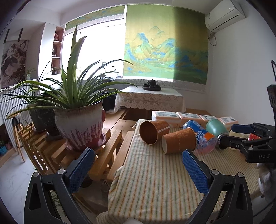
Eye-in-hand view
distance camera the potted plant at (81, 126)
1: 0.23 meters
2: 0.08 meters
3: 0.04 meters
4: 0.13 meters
1

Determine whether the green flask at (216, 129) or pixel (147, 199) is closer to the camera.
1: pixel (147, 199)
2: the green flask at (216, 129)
1

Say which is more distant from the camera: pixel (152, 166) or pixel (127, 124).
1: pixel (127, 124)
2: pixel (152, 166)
1

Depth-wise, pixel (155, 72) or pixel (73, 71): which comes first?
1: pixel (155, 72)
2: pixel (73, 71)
2

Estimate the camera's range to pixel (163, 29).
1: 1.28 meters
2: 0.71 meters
1

